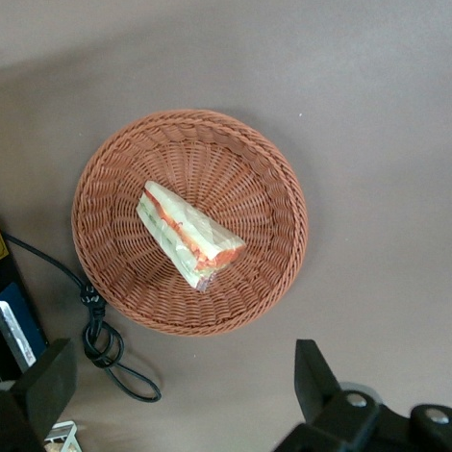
(1) If a short strip of tape had to go all the way around its width, which is it more likely to reach around, the round reddish-brown basket at (113, 173) or the sandwich?
(1) the round reddish-brown basket (2) the sandwich
Solution: 2
(2) If a list named the round reddish-brown basket at (113, 173) as the bulky one and the sandwich as the compact one, would the list contain an error?
(1) yes (2) no
Solution: 2
(3) Would swinging the camera right bring the round reddish-brown basket at (113, 173) closer to the middle of the image?
(1) yes (2) no
Solution: 2
